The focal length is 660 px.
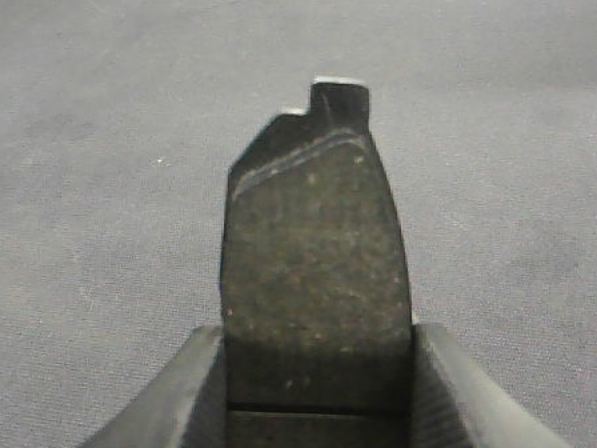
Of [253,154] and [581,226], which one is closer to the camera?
[253,154]

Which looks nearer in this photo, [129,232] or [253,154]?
[253,154]

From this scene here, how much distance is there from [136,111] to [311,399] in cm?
55.7

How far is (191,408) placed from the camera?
9.1cm

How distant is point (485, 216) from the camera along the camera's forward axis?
0.466 meters

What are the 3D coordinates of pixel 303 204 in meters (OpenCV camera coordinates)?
(0.001, -0.003, 0.114)

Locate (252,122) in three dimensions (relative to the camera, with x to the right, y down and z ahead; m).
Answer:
(-0.042, -0.093, 0.595)

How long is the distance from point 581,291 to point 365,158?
339 mm

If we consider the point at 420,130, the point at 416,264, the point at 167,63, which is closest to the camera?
the point at 416,264

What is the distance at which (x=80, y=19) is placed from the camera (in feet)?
2.671

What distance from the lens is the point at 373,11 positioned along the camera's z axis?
2.433 feet

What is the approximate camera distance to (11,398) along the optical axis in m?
0.401

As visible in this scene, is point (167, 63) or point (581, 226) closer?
point (581, 226)

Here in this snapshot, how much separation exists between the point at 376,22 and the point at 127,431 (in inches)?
27.19

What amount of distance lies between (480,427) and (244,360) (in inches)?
1.78

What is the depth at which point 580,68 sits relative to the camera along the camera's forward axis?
0.601 metres

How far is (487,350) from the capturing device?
1.252 ft

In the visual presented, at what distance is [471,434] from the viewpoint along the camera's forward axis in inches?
3.29

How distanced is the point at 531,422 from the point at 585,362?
315 mm

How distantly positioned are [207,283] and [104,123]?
0.250 m

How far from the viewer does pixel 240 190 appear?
0.373ft

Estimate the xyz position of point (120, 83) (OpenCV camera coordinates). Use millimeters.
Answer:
(-182, -144, 678)

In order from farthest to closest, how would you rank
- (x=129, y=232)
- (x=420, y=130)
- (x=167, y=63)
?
(x=167, y=63) → (x=420, y=130) → (x=129, y=232)
